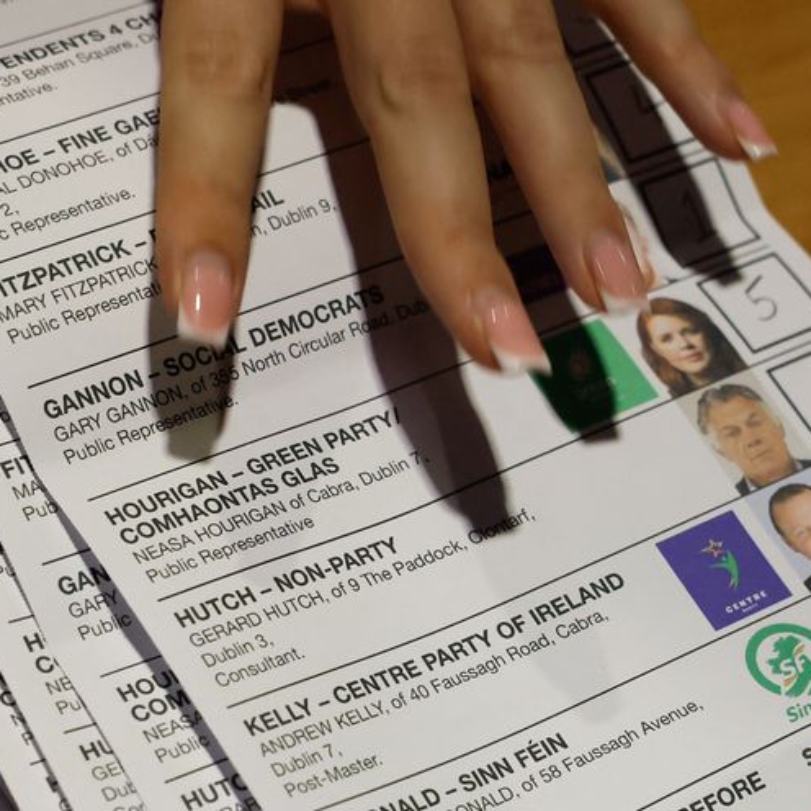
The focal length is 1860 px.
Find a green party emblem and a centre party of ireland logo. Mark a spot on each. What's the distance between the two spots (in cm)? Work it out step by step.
Green party emblem: at (591, 376), depth ≈ 35.3 cm
Centre party of ireland logo: at (723, 569), depth ≈ 33.9 cm
Offset in the image plane ≈ 4.3 cm
Depth offset = 35.3 - 33.9 = 1.4 cm
Distance = sqrt(offset in the image plane^2 + depth offset^2) = sqrt(4.3^2 + 1.4^2) = 4.5 cm
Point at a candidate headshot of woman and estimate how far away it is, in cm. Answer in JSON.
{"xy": [684, 347], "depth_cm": 36.0}
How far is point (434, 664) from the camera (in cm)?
32.4
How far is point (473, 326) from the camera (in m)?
0.33
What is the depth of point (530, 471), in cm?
34.1
